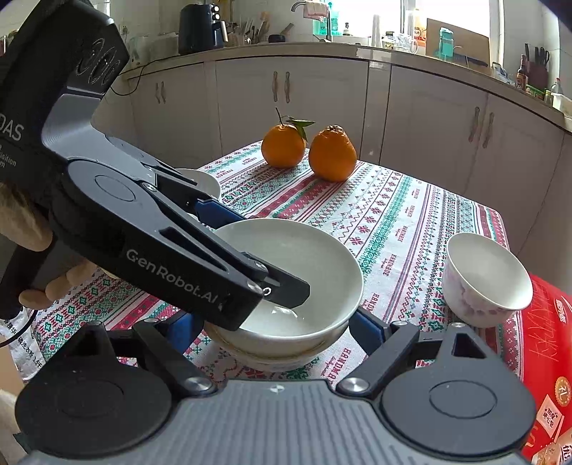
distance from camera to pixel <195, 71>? Roughly 116.1 centimeters.
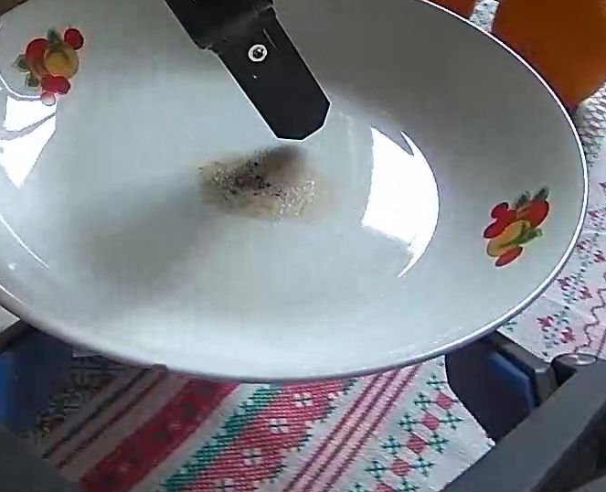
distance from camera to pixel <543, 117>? Roughly 17.4 centimeters.
